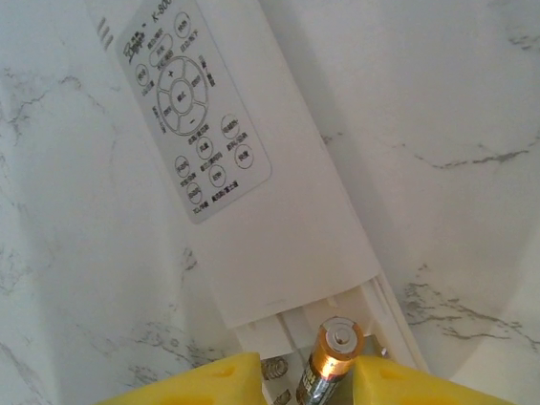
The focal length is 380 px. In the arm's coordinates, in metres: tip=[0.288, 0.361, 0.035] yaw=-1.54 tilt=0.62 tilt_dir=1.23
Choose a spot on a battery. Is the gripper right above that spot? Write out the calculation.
Battery: pixel (340, 341)
Going straight down, the gripper lands at: (308, 372)
Error right in the picture ≈ 0.012 m
Error up in the picture ≈ 0.015 m
Picture right, in the arm's axes = (cos(yaw), sin(yaw)) = (cos(-1.54), sin(-1.54)) = (0.031, -1.000)
Picture up, in the arm's axes = (-sin(yaw), cos(yaw)) = (1.000, 0.031)
Move = error right × picture right + error up × picture up = 0.012 × (0.031, -1.000) + 0.015 × (1.000, 0.031) = (0.015, -0.012) m
Target = tip + move = (0.288, 0.361) + (0.015, -0.012) = (0.303, 0.349) m
Length of the move = √(0.015² + (-0.012)²) = 0.019 m
Lined up (within 0.02 m)? 0.019 < 0.02, so yes
